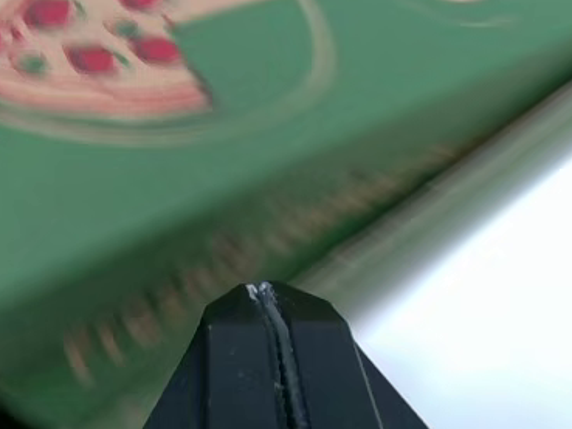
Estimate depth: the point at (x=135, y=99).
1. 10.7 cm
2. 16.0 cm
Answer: 1
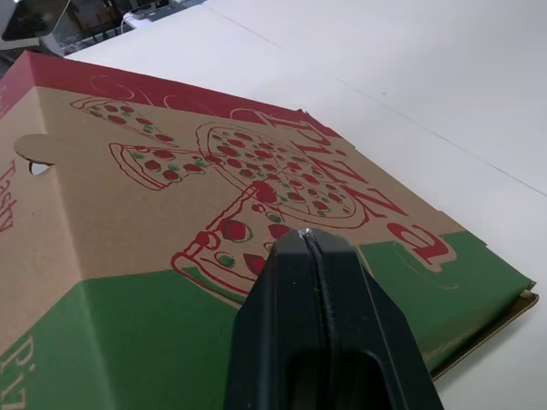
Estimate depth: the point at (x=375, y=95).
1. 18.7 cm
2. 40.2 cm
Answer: 2
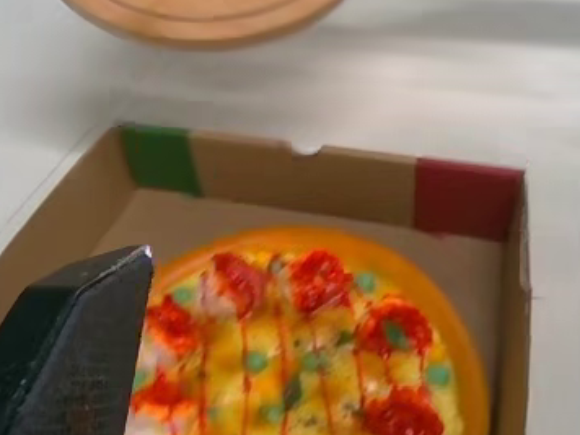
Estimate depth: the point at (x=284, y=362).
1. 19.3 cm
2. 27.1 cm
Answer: 2
